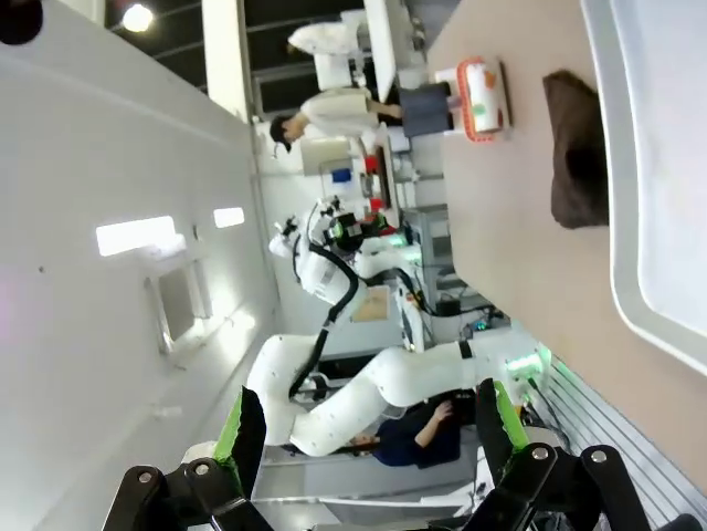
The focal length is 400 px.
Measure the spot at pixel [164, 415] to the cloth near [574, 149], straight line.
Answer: around 2703 millimetres
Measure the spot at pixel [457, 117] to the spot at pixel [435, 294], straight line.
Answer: around 1809 millimetres
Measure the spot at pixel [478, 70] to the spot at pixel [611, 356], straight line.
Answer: around 438 millimetres
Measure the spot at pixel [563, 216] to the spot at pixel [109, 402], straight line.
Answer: around 2394 millimetres
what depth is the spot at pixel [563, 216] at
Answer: around 408 millimetres
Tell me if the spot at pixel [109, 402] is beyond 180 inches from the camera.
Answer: no
